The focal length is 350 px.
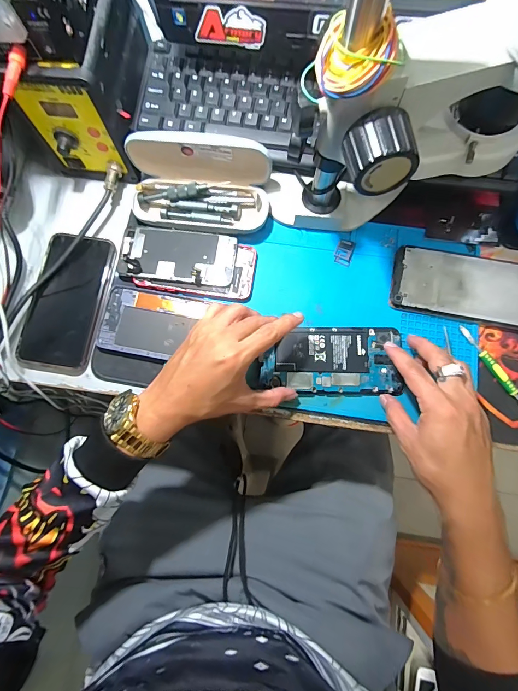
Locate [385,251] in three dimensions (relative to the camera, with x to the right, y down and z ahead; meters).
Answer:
(0.150, -0.111, 0.416)

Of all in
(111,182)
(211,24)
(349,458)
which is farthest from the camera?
(349,458)

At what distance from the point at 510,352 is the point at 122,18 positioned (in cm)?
54.7

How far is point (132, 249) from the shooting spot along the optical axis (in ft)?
1.345

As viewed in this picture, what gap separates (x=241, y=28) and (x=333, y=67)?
0.554 ft

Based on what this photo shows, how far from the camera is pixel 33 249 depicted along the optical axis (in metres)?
0.428

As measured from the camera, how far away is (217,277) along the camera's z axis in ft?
1.330

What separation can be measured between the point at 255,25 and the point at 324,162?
0.152 m

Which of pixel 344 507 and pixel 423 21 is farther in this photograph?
pixel 344 507

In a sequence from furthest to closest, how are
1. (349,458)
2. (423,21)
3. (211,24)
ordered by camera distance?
1. (349,458)
2. (211,24)
3. (423,21)

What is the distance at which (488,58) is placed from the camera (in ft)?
0.807

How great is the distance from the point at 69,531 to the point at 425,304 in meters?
0.426

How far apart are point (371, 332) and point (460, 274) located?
12.2cm

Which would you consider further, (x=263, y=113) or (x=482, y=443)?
(x=263, y=113)

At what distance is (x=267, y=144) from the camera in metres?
0.362

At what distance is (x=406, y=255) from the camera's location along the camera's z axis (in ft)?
1.323

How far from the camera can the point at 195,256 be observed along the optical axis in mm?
408

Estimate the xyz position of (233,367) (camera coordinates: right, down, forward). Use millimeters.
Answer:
(-23, 20, 311)

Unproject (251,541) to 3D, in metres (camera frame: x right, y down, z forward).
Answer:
(-0.009, 0.245, 0.440)

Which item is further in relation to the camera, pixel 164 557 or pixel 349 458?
pixel 349 458

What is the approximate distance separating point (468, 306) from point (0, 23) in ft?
1.648

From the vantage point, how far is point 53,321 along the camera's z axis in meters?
0.436

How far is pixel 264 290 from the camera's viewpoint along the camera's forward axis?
0.411 m
